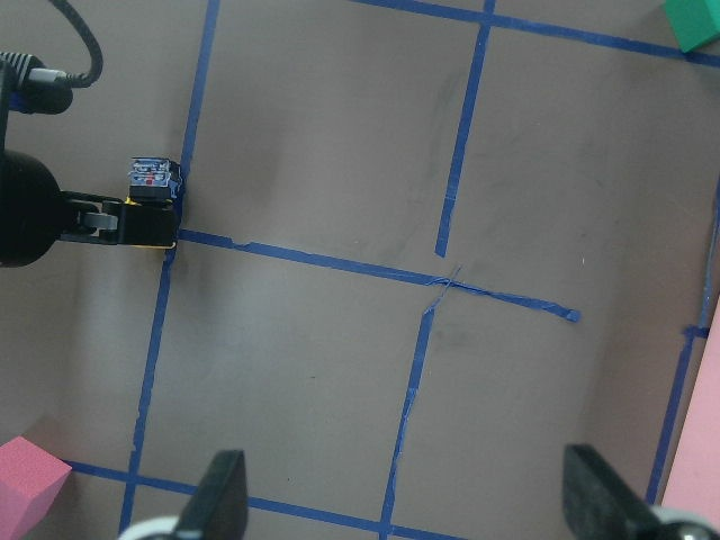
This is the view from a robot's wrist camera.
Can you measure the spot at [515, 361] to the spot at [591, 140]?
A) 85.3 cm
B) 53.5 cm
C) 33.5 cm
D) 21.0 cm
D) 21.0 cm

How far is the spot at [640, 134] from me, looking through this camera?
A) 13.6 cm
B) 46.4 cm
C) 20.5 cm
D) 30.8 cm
B) 46.4 cm

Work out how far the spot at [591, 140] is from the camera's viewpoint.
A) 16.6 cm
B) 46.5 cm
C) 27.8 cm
B) 46.5 cm

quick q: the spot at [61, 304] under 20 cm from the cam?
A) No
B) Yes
A) No

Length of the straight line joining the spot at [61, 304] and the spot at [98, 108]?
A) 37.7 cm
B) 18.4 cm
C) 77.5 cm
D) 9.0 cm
B) 18.4 cm

